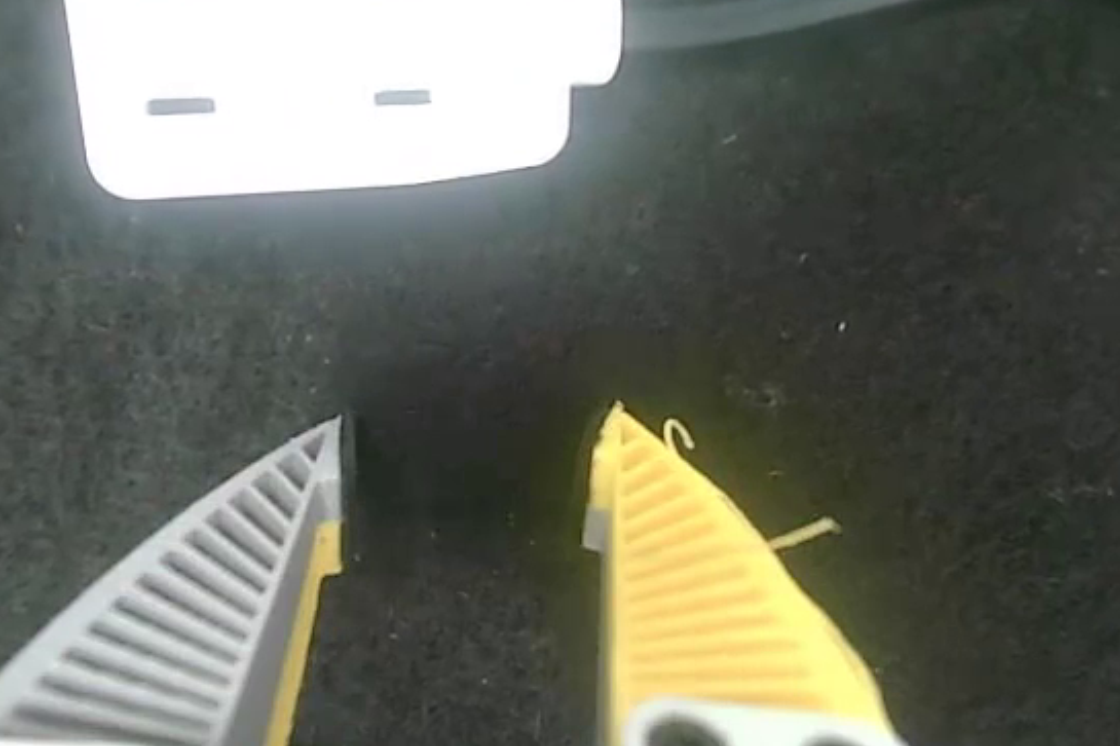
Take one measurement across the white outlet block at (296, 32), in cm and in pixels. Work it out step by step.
Real size ≈ 5.5 cm
Endpoints: (68, 32), (621, 32)
Size in pixels = 621 − 68 = 553 px
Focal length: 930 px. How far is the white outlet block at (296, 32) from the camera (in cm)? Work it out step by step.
Depth = focal length × real size ÷ size in pixels = 930 × 5.5 ÷ 553 = 9.2 cm
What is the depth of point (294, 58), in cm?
8.9
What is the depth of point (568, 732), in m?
0.138
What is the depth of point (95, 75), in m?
0.086
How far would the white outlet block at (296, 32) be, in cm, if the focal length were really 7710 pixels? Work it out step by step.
Depth = focal length × real size ÷ size in pixels = 7710 × 5.5 ÷ 553 = 76.7 cm
